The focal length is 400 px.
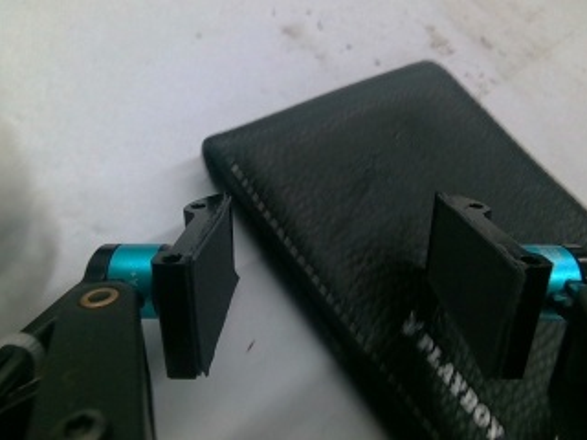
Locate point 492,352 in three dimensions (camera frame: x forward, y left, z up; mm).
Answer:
(72, -36, -24)

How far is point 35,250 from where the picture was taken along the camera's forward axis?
9.8cm

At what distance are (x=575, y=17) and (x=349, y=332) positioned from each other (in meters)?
0.27

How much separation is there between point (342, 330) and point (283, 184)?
0.04 metres

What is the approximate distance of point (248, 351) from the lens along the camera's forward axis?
0.331ft

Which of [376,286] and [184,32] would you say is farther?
[184,32]

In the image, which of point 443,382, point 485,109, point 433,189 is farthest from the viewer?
point 485,109

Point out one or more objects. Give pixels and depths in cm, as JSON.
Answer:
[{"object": "black wallet", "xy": [386, 211], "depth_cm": 11.2}]

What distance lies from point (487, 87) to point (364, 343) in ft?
0.48

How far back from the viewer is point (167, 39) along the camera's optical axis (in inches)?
5.79

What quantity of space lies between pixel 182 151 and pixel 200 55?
0.149ft

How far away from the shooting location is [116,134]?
12.1cm

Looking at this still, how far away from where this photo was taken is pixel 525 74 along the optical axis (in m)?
0.20

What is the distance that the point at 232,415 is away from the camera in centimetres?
9.3

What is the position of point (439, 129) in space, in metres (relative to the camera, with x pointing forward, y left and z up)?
(0.145, -0.053, 0.033)

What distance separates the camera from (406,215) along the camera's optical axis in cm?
11.4

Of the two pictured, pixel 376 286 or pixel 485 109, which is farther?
pixel 485 109

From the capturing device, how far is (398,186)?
0.394ft
